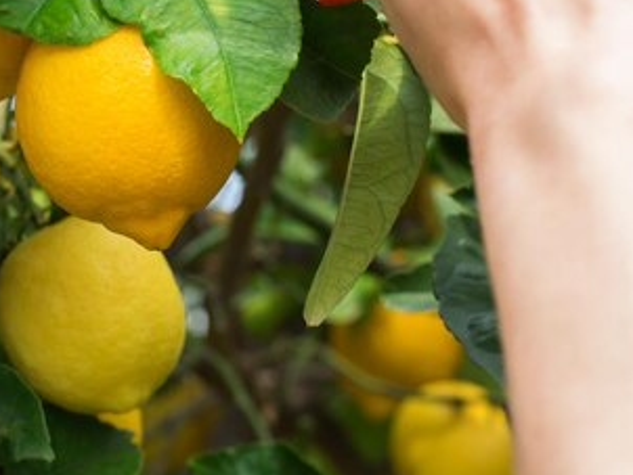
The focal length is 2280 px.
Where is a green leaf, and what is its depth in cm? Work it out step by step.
Location: (374, 174)
Edges: (319, 323), (405, 55)
Size in the image = √((405 − 319)² + (323 − 55)²) = 281 px
Real size ≈ 8.8 cm
Depth = focal length × real size ÷ size in the image = 2280 × 8.8 ÷ 281 = 71.4 cm
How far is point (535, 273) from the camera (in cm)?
57.0
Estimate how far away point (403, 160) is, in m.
0.714
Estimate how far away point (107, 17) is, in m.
0.669
